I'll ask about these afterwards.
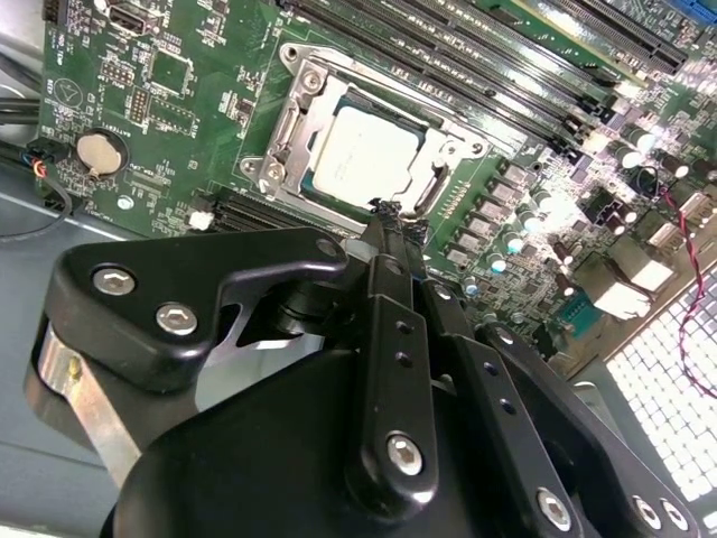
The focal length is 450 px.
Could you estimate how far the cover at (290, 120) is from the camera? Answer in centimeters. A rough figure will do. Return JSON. {"answer_cm": 20}
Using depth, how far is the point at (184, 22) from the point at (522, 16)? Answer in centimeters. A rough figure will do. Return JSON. {"answer_cm": 14}
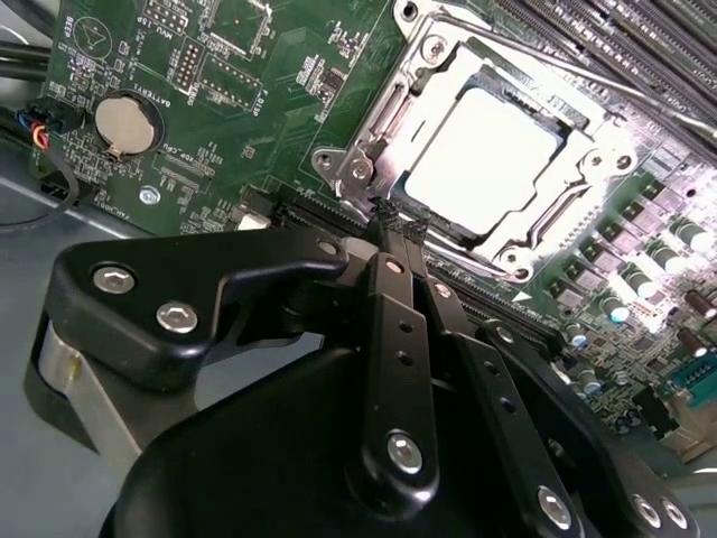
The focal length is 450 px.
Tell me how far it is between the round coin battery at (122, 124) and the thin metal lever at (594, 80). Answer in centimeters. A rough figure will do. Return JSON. {"answer_cm": 16}
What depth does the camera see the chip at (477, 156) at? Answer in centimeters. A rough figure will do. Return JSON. {"answer_cm": 15}
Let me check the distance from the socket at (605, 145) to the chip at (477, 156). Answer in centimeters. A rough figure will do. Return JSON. {"answer_cm": 5}
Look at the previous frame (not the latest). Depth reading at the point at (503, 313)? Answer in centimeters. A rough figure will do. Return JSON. {"answer_cm": 27}
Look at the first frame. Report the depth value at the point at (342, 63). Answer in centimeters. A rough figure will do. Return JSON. {"answer_cm": 19}
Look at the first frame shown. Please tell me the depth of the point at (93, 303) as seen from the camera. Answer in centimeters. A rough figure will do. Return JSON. {"answer_cm": 7}
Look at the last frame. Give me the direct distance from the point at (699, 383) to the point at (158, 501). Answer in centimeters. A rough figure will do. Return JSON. {"answer_cm": 24}
